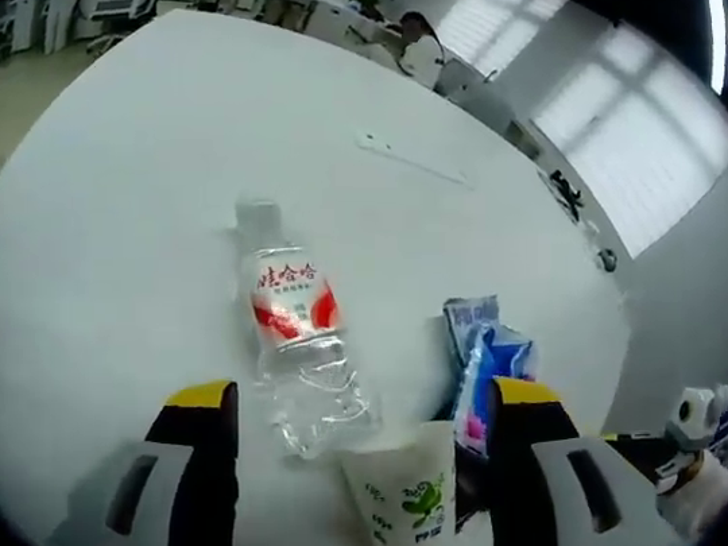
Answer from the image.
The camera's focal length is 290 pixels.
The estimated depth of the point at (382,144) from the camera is 42.2 cm.
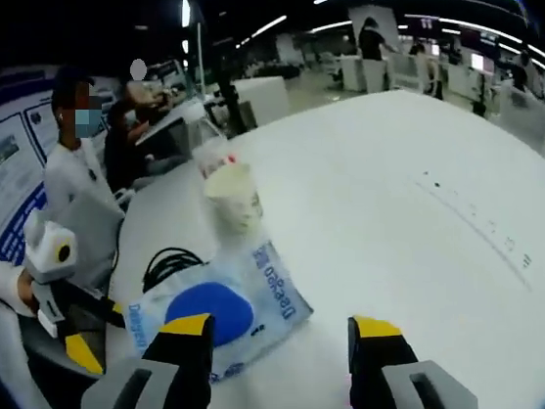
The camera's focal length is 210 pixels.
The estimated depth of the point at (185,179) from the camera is 50.4 cm.
